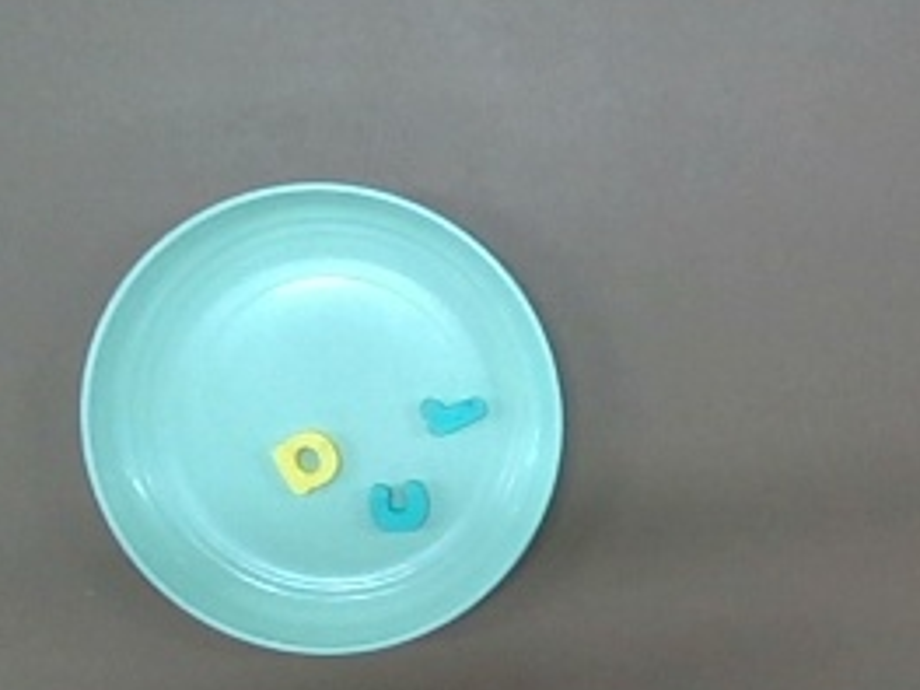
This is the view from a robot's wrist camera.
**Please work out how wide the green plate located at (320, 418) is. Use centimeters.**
Measured across, the green plate located at (320, 418) comes to 19.9cm.

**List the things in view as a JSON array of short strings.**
["light turquoise plate", "yellow piece with a hole", "blue U-shaped piece", "blue V-shaped or check-mark-like piece", "grey-brown surface"]

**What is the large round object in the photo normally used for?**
Holding or serving food

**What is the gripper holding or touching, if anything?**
No gripper is visible in the photo, and nothing is seen being held.

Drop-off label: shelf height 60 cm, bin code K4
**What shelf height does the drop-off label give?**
The label gives a shelf height of 60 cm.

